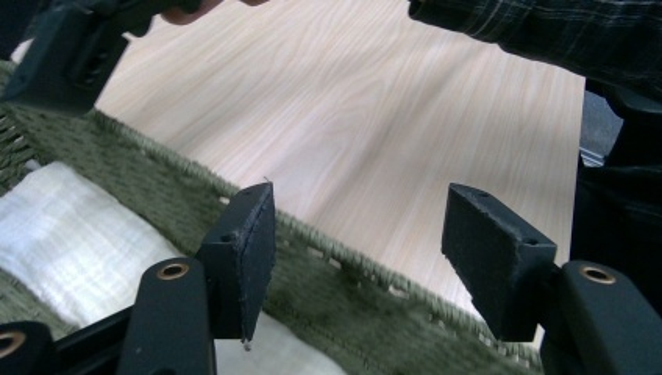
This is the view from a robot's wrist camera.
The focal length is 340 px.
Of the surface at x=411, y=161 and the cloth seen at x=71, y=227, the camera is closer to the cloth seen at x=71, y=227.
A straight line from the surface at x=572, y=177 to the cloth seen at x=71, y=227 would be 46.3 centimeters long.
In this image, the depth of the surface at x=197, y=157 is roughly 31.4 centimeters.
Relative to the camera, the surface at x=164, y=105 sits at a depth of 34.5 centimeters.
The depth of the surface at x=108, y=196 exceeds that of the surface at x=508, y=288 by 18.0 centimeters.
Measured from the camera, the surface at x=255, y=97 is 36.7 centimeters away.
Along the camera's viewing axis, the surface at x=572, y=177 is 35.8 centimeters out.
